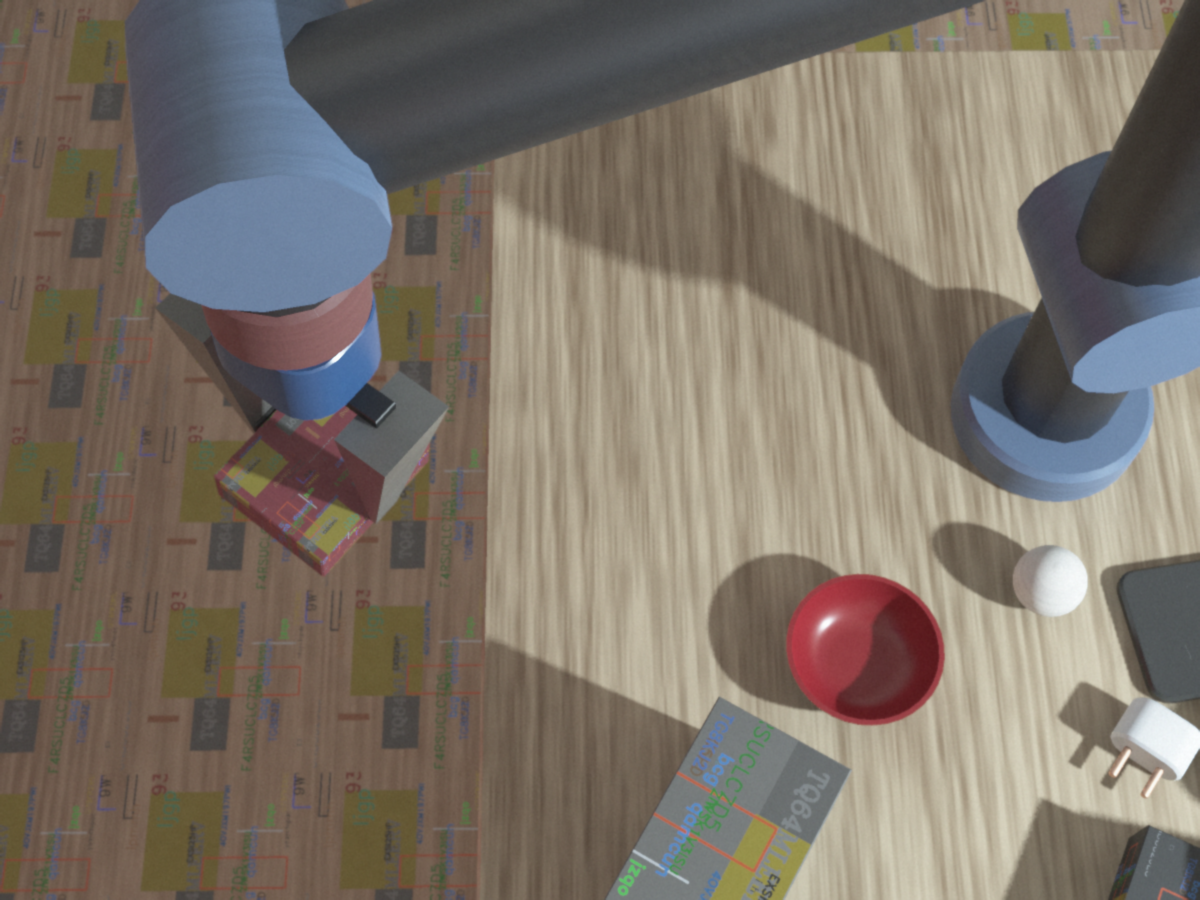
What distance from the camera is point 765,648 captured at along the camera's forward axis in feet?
2.978

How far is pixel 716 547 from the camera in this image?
933 millimetres

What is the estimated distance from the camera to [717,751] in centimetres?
80.9

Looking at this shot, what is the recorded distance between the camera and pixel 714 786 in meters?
0.801

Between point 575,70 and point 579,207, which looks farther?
point 579,207

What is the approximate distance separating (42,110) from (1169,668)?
141.5 centimetres

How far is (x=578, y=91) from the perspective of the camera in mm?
544

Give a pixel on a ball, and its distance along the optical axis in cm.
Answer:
(1049, 580), 88.4 cm

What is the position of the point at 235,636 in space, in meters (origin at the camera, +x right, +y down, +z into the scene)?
(-0.351, 0.180, 1.568)

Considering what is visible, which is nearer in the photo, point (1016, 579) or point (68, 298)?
point (1016, 579)

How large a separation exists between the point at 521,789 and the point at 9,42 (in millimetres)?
1345

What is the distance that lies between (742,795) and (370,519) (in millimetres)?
231

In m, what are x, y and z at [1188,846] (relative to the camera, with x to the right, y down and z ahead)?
(0.299, 0.202, 0.827)

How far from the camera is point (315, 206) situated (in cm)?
54.7

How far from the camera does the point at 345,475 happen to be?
82.2 centimetres

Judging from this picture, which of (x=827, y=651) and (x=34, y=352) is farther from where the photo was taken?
(x=34, y=352)

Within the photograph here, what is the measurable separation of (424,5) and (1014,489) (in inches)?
20.60

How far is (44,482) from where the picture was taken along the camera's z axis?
64.39 inches
